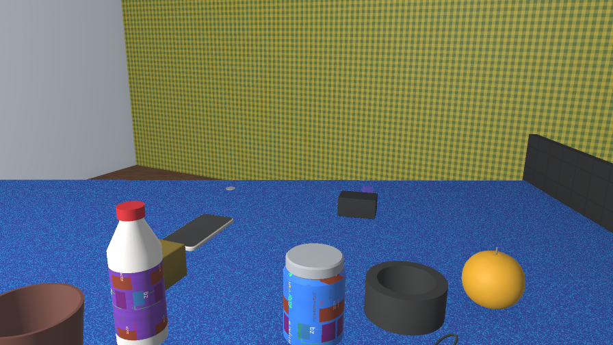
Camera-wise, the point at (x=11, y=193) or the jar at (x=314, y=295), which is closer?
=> the jar at (x=314, y=295)
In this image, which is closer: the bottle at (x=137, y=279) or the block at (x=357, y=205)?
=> the bottle
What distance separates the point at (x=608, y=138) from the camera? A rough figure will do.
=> 2482 millimetres
